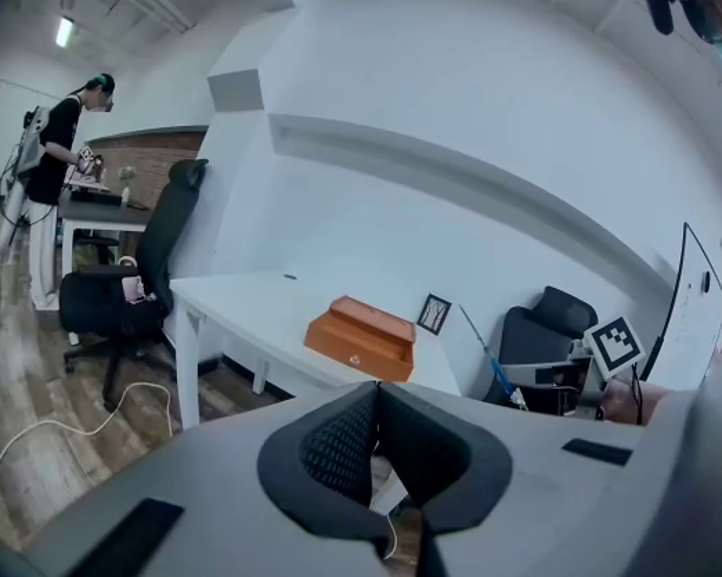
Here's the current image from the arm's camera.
Need the closer of pixel <404, 341> and pixel <335, 244> to the camera. Tell me briefly. -> In the comparison between pixel <404, 341> and pixel <335, 244>, the closer to the camera is pixel <404, 341>.
Need the closer of pixel <237, 184> and pixel <425, 92> to the camera. Tell me briefly. -> In the comparison between pixel <237, 184> and pixel <425, 92>, the closer to the camera is pixel <425, 92>.
Compute the norm of the vector from pixel <387, 309> to pixel <425, 92>. Tell me briefly. -> The real-world distance between pixel <387, 309> and pixel <425, 92> is approximately 1066 millimetres.
How far does pixel <335, 212> lie from the point of view of this shot? Tell me briefly. -> Pixel <335, 212> lies at roughly 1045 millimetres from the camera.
How far does pixel <219, 155> lie from the point of view of this shot? Tell me briefly. -> Along the camera's viewing axis, pixel <219, 155> is 959 millimetres out.
